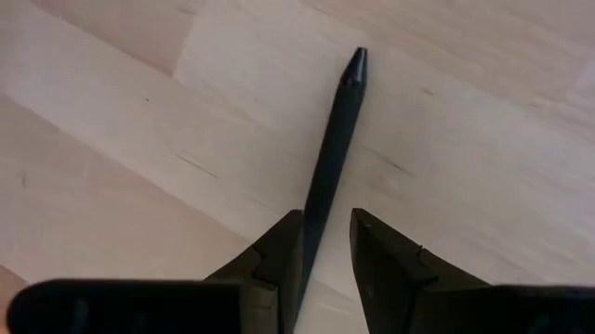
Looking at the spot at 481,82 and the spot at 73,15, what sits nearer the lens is the spot at 481,82.
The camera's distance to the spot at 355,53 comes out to 10.9 centimetres.
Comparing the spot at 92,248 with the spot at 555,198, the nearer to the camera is the spot at 555,198.
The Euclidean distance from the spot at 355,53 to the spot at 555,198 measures 8.7 centimetres.
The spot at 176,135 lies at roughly 13.5 centimetres from the camera.
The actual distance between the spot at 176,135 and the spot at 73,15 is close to 7.4 centimetres.
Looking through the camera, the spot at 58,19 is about 14.0 centimetres away.
